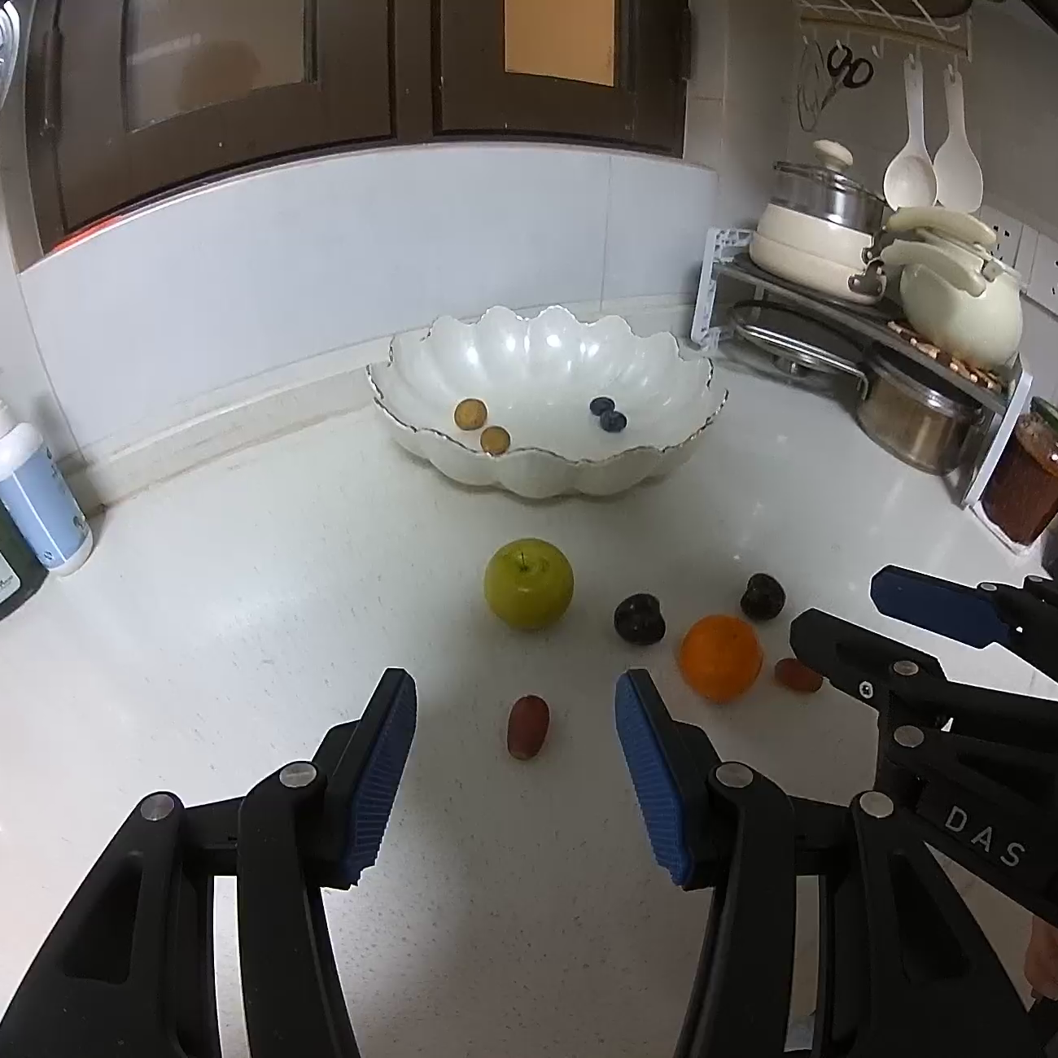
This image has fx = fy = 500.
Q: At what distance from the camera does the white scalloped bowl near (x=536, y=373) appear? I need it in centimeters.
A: About 48.1 cm
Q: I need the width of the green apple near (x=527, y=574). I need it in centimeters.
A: About 4.7 cm
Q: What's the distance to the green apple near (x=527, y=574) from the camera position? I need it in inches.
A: About 10.1 in
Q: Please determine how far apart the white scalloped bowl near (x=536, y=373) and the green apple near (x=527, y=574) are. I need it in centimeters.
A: About 29.6 cm
